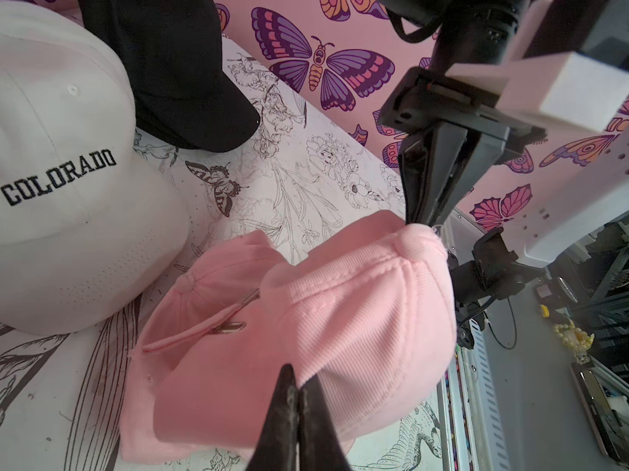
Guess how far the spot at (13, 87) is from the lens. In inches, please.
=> Around 6.2 in.
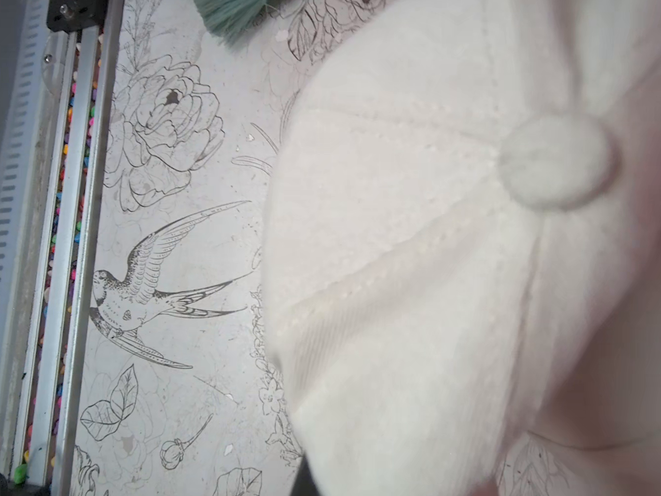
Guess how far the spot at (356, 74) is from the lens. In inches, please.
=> Around 3.1 in.
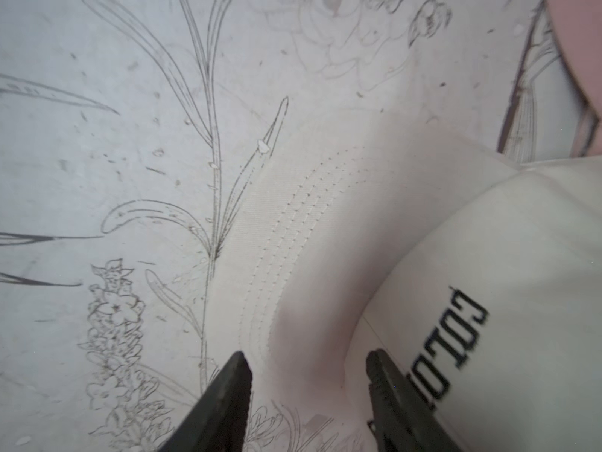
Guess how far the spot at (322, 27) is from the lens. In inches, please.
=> Around 4.5 in.
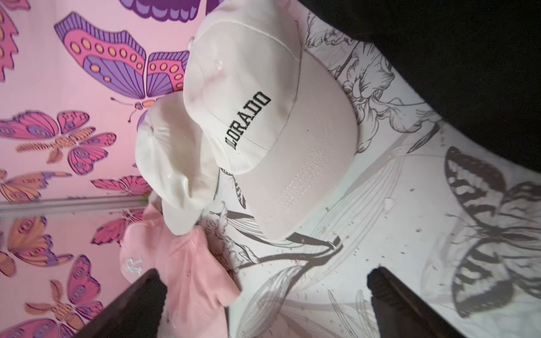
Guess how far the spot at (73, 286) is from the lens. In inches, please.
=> Around 23.2 in.
